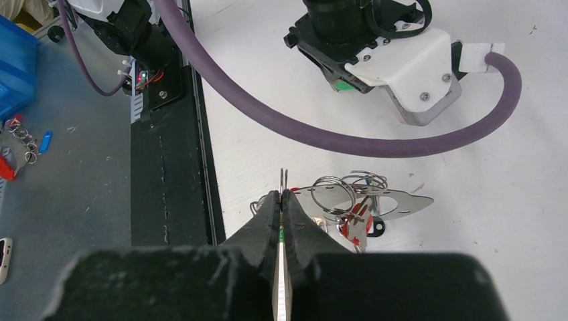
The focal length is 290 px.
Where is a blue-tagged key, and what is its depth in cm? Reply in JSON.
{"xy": [44, 146], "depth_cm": 57.4}
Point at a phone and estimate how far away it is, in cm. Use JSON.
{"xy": [5, 241], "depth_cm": 51.4}
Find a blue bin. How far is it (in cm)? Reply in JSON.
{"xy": [18, 43], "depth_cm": 66.8}
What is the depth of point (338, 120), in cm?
36.0
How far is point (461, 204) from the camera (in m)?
0.283
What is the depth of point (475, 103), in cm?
30.8
